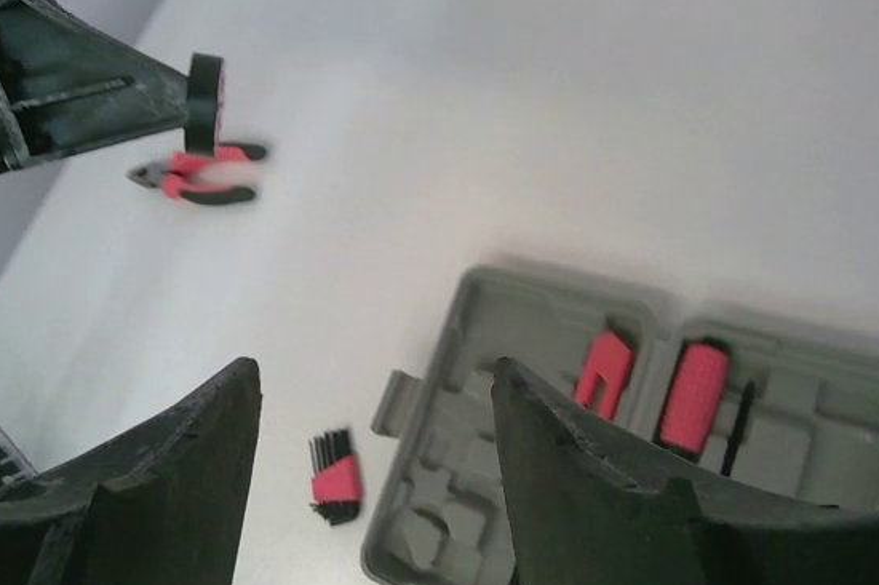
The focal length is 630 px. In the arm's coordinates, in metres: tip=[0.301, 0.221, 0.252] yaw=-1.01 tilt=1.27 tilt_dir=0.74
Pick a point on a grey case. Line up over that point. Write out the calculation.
Grey case: pixel (817, 440)
Spot straight below the gripper: (582, 452)
Offset right in the image ≈ 0.113 m
Offset up in the image ≈ 0.000 m
Image right, in the arm's axes = (cos(yaw), sin(yaw)) = (cos(-1.01), sin(-1.01)) = (0.532, -0.847)
Image up, in the arm's axes = (-sin(yaw), cos(yaw)) = (0.847, 0.532)
Move = offset right × image right + offset up × image up = 0.113 × (0.532, -0.847) + 0.000 × (0.847, 0.532) = (0.060, -0.096) m
Goal = tip + move = (0.301, 0.221) + (0.060, -0.096) = (0.361, 0.125) m
Distance to move = √(0.060² + (-0.096)²) = 0.113 m
Lined up before moving (within 0.02 m)? 0.113 ≥ 0.02, so no
